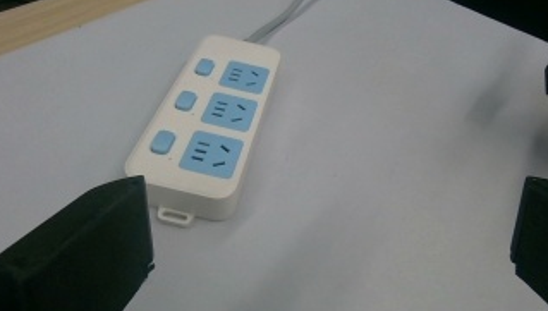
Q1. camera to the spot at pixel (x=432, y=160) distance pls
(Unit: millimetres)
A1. About 307 mm from the camera.

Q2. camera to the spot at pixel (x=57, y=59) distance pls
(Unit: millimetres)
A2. About 331 mm from the camera.

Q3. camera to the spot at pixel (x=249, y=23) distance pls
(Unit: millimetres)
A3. About 403 mm from the camera.

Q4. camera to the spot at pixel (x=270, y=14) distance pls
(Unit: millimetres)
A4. About 421 mm from the camera.

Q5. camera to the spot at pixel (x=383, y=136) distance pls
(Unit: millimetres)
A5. About 318 mm from the camera.

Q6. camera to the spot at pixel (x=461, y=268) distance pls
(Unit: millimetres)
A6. About 245 mm from the camera.

